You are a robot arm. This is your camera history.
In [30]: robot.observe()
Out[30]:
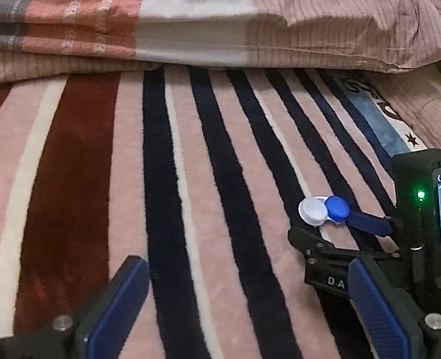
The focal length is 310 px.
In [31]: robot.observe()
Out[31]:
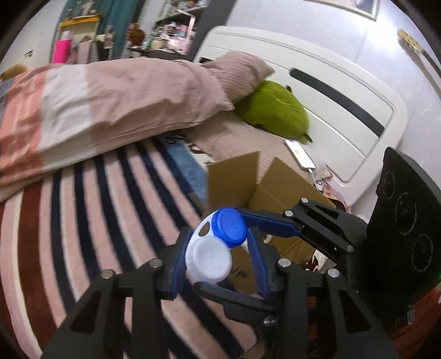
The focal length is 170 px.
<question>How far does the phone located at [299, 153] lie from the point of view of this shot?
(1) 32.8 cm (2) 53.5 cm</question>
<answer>2</answer>
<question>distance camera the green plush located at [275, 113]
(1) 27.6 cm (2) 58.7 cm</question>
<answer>2</answer>
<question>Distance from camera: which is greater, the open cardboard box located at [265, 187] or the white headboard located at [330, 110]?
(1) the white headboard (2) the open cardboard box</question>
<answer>1</answer>
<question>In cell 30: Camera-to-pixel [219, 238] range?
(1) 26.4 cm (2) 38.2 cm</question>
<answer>1</answer>
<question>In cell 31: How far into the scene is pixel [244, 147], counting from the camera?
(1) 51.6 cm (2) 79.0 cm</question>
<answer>1</answer>
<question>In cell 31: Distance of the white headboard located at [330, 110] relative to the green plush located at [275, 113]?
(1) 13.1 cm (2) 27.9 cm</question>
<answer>2</answer>
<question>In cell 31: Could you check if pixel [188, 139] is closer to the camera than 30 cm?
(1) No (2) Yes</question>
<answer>1</answer>
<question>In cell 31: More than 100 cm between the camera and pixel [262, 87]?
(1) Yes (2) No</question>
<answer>2</answer>
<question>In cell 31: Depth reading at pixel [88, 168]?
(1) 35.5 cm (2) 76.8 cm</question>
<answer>1</answer>
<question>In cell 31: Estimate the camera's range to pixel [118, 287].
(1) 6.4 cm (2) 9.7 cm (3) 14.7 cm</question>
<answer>1</answer>
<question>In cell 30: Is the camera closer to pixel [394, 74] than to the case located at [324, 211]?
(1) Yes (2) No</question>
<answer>2</answer>
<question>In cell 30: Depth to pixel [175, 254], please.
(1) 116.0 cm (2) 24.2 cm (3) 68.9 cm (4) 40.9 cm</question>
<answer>2</answer>
